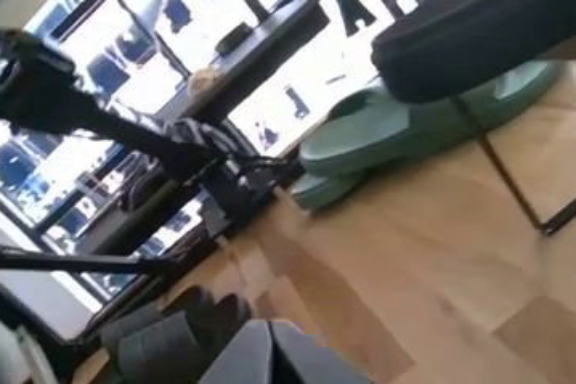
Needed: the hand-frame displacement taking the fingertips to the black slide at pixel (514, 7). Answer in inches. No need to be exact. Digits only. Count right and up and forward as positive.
3, 3, 3
